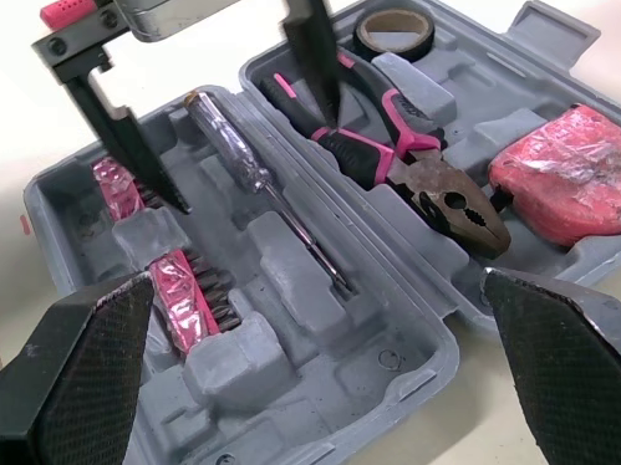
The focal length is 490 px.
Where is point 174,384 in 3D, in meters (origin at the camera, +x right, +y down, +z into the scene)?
(-0.052, 0.058, 0.179)

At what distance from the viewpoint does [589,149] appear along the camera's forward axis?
0.204 metres

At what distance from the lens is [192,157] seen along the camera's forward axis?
250 millimetres

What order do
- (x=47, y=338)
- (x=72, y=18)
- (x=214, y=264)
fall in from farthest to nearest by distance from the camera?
(x=214, y=264) > (x=72, y=18) > (x=47, y=338)

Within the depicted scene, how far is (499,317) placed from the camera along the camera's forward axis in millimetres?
98

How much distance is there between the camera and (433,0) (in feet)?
0.912

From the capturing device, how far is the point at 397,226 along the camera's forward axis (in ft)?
0.665

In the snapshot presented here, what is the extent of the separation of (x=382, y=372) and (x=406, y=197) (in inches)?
3.07

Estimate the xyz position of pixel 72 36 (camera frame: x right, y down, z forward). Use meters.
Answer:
(-0.083, -0.069, 0.166)

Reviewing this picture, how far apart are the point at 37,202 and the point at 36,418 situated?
0.205 m

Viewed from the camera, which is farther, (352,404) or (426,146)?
(426,146)

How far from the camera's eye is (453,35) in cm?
27.0

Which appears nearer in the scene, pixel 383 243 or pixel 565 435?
pixel 565 435

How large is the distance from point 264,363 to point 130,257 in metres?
0.079

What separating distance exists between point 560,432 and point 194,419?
12.9 centimetres

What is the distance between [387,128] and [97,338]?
0.195m

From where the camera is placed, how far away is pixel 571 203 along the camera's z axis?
191 mm

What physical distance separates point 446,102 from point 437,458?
15.8cm

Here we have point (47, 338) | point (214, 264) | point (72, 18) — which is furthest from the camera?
point (214, 264)

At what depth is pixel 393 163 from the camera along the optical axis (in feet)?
0.724

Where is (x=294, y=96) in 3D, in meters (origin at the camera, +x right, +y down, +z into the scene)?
(-0.009, -0.070, 0.253)

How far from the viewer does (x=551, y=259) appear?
194 millimetres

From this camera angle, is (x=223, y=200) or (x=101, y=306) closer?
(x=101, y=306)
